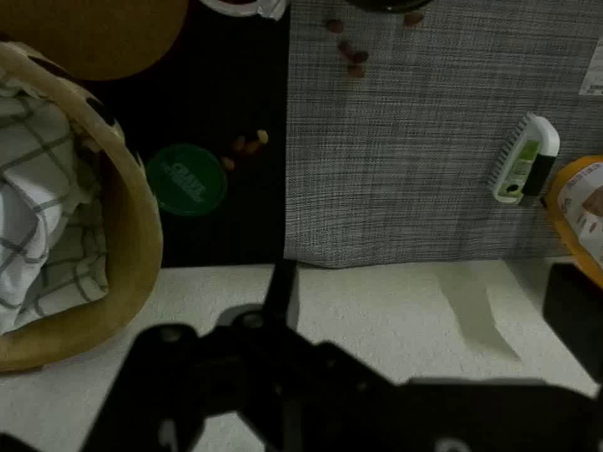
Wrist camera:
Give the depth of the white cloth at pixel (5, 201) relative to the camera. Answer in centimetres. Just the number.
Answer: 35
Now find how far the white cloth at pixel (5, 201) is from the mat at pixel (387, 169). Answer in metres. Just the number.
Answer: 0.37
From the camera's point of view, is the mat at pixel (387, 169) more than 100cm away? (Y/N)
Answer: N
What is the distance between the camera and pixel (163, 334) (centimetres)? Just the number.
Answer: 11
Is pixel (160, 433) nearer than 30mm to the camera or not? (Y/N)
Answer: N
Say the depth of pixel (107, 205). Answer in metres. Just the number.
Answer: 0.46
